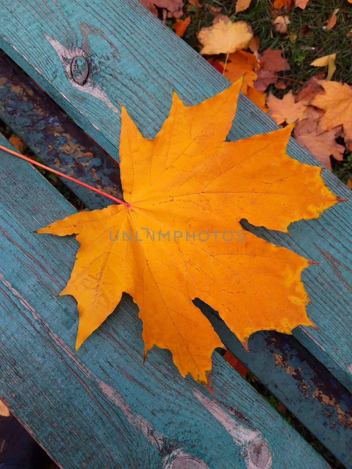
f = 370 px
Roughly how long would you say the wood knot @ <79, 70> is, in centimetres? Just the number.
1.9
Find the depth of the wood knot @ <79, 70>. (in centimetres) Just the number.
23.6
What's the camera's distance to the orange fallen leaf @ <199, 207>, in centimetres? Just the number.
21.3
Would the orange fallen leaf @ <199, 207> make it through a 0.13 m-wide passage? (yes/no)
No.
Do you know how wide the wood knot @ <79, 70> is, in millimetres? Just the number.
11
